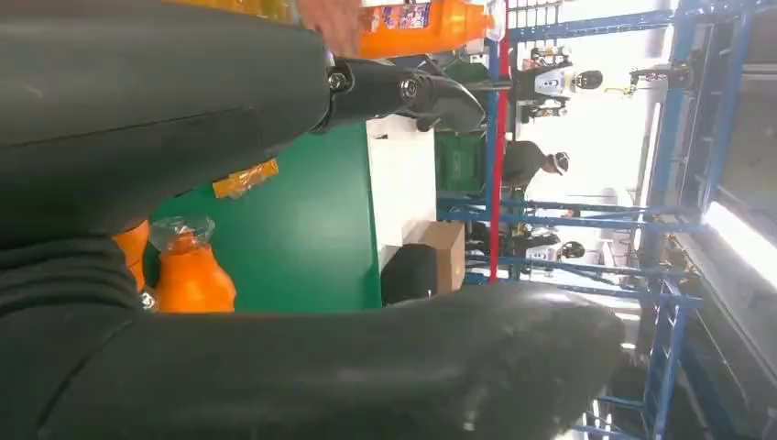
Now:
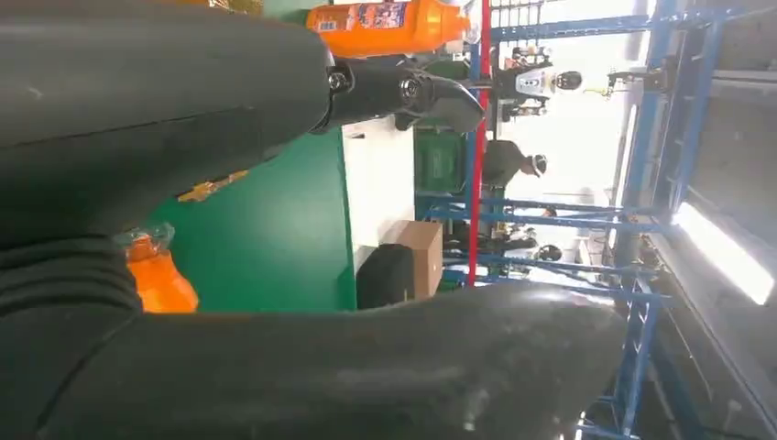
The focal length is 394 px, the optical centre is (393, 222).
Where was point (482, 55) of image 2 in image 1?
[501, 56]
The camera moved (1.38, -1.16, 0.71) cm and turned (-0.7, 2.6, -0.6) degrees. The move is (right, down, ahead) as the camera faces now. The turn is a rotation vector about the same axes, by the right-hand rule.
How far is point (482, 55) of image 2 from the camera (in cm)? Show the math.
In image 1: (501, 56)
Lens distortion: small
Without the rotation = (501, 56) rotated by (0.7, -2.6, 0.6) degrees = (484, 53)
Parallax in x = 484 - 482 = 2 px, too small to triangulate
Depth ≈ 212.9 cm
